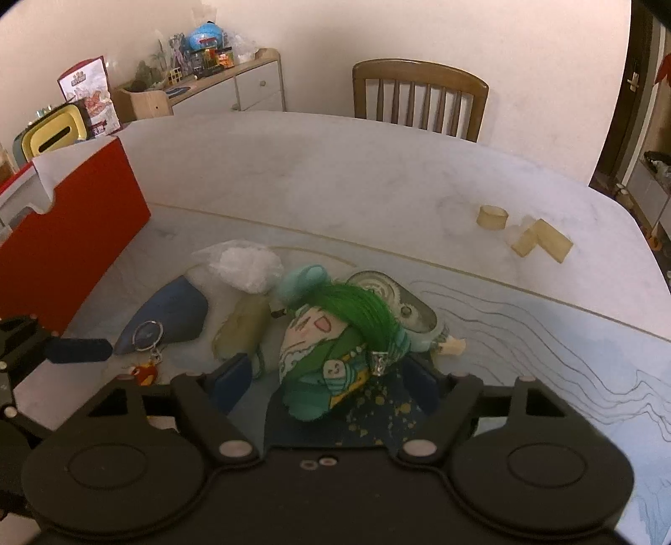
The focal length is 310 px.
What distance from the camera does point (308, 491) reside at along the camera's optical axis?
46 millimetres

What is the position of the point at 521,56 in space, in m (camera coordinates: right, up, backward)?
(0.620, 0.750, -0.663)

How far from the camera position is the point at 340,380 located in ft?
0.512

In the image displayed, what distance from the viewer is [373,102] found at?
0.949 meters

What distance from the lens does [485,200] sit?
12.29 inches

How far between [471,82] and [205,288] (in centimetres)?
96.6

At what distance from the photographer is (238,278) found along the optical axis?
21.8 centimetres

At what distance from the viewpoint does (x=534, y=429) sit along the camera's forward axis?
0.055 m

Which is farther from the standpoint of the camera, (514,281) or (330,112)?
(330,112)

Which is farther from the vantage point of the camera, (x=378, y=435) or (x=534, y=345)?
(x=534, y=345)

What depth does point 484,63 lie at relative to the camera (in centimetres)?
74.2

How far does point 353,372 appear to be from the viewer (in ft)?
0.522

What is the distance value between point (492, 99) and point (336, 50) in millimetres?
579

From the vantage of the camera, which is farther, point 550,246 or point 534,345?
point 550,246

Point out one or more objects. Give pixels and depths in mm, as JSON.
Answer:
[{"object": "green-haired plush doll", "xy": [336, 356], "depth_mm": 159}]

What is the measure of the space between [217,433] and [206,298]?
193 millimetres

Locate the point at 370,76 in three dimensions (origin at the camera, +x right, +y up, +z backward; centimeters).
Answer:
(12.9, 68.9, -85.0)

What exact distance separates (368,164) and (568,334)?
28.9 cm
